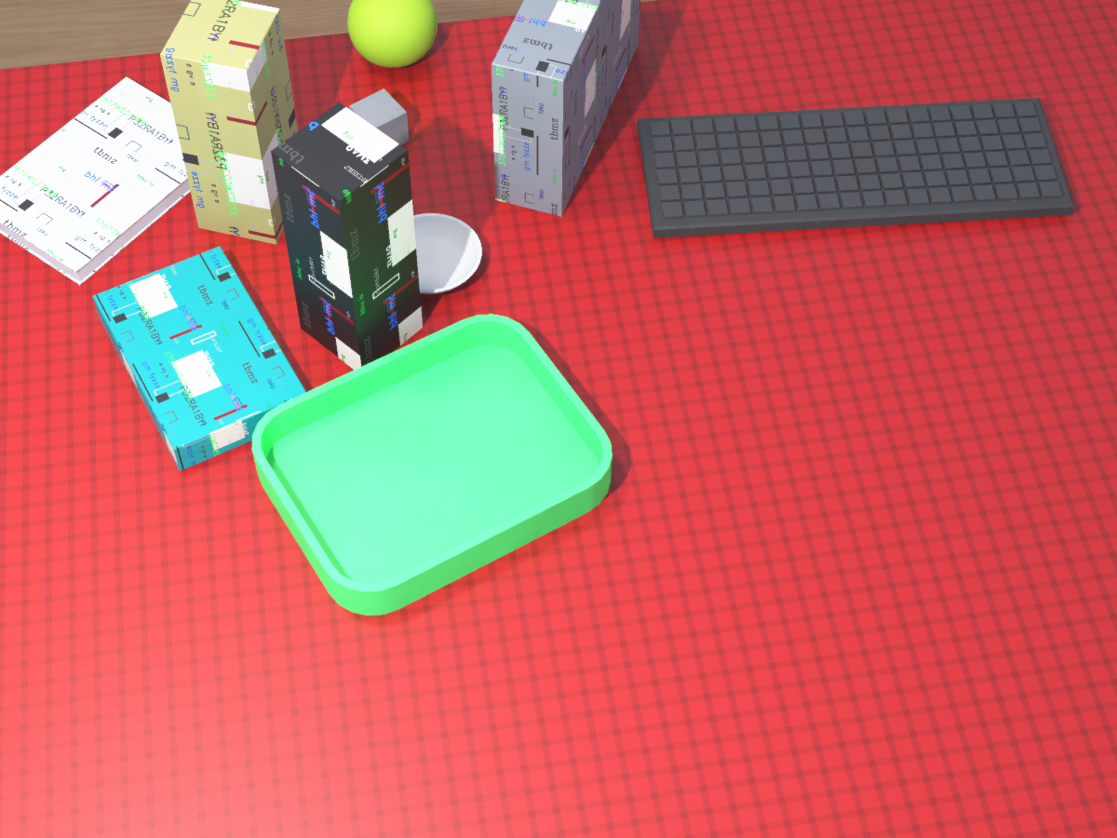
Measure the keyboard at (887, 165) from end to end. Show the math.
Actual size ~ 35.9 cm
Edge pixels: (644, 178), (1058, 156)
Size in pixels = sqrt((1058 - 644)**2 + (178 - 156)**2) = 415 px
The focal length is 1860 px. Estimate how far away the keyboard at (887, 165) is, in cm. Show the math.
Depth = focal length * actual size / size in pixels = 1860 * 35.9 / 415 = 160.9 cm
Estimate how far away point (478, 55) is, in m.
1.696
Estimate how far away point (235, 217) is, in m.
1.546
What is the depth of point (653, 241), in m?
1.567
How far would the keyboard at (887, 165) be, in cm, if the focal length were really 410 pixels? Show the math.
Depth = focal length * actual size / size in pixels = 410 * 35.9 / 415 = 35.5 cm
